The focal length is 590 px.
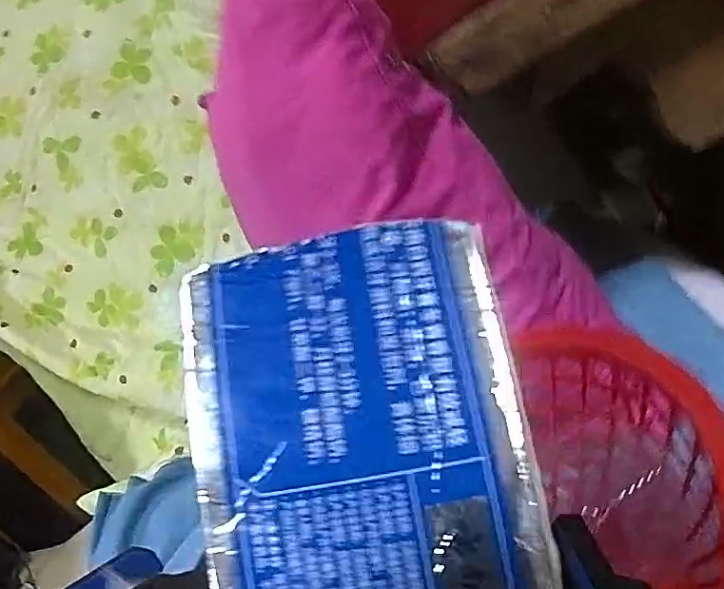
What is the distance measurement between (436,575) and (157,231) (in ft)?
3.828

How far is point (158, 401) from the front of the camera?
109.5cm

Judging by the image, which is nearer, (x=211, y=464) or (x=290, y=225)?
(x=211, y=464)

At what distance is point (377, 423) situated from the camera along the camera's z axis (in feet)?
0.316

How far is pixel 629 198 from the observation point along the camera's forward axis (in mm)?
973

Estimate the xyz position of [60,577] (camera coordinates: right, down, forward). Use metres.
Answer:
(-0.652, 0.572, 1.013)

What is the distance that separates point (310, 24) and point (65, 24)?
1123 millimetres

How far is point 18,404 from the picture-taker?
122.9 centimetres

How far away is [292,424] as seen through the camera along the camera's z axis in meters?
0.097

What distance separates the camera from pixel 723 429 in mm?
138

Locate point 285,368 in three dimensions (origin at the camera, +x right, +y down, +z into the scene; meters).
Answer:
(-0.013, 0.013, 0.101)

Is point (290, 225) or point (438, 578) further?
point (290, 225)

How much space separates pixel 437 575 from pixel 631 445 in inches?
5.71

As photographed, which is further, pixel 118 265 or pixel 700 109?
pixel 118 265

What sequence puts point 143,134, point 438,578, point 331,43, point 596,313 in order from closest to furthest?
point 438,578, point 331,43, point 596,313, point 143,134

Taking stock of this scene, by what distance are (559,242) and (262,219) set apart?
8.18 inches

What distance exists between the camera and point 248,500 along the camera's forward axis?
0.092 m

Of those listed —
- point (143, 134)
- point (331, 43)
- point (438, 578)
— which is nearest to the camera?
point (438, 578)

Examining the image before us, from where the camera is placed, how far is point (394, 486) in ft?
0.303

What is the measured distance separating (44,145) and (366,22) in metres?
1.157

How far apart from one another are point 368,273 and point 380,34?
0.195 meters

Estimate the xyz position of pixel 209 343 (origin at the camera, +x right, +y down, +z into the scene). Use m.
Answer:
(-0.028, 0.008, 0.104)

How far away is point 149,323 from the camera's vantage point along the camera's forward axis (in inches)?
46.12
